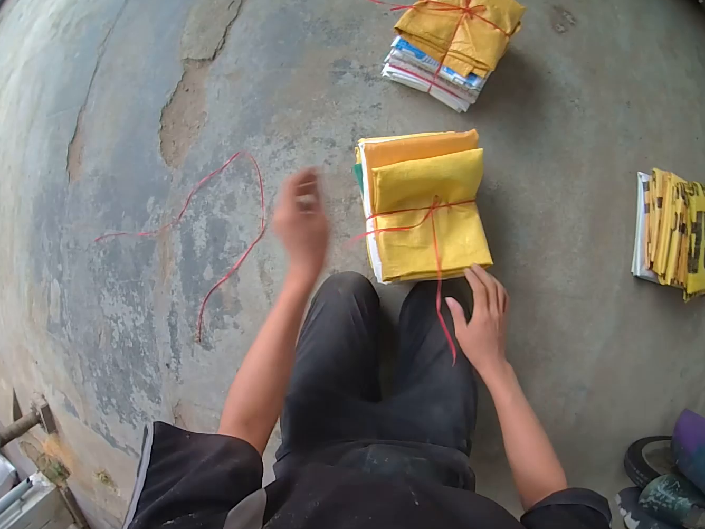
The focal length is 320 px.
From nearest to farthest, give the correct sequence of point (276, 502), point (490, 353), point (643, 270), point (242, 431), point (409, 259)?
point (276, 502)
point (242, 431)
point (490, 353)
point (409, 259)
point (643, 270)

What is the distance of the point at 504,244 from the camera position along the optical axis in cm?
72.7

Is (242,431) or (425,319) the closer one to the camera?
(242,431)

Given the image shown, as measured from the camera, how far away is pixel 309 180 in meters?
0.425

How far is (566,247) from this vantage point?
70.3cm

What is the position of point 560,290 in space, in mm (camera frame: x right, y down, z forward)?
(542, 68, 720)

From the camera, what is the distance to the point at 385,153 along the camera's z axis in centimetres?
52.2

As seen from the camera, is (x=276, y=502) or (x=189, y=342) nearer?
(x=276, y=502)

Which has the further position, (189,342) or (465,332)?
(189,342)

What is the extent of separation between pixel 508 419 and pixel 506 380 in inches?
2.52

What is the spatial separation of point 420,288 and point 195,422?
0.862m

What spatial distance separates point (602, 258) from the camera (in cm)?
69.7

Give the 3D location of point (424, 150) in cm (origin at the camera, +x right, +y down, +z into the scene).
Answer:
(11.9, -19.3, 51.6)

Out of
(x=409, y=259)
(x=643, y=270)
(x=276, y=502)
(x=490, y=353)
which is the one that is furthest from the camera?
(x=643, y=270)

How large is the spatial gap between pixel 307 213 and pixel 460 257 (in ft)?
0.951

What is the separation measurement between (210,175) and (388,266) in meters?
0.568

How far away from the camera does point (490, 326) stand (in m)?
0.469

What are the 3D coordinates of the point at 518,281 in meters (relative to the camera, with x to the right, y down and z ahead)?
(0.412, 0.042, 0.730)

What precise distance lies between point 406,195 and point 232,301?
543 mm

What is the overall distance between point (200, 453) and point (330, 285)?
44.2 cm

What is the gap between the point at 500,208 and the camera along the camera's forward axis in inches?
28.38

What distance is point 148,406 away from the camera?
0.915m

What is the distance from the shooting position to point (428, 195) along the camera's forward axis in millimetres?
558
